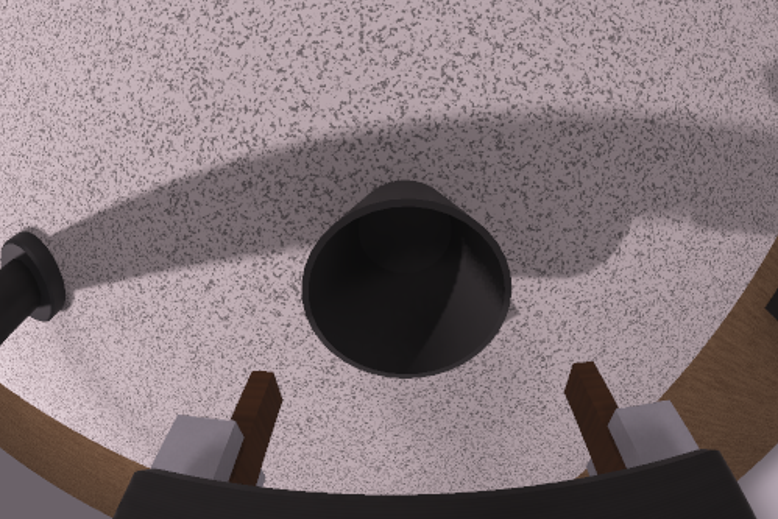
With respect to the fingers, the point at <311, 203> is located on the left.
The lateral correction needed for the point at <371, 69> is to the left.
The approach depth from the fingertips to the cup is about 12.2 centimeters.
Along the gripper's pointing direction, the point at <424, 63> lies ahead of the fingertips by 13.5 centimeters.
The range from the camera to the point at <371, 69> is 17.0 centimeters.
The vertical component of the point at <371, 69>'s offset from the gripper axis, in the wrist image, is 8.8 centimeters up.
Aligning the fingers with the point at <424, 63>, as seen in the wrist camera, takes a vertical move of 9.2 centimeters up.
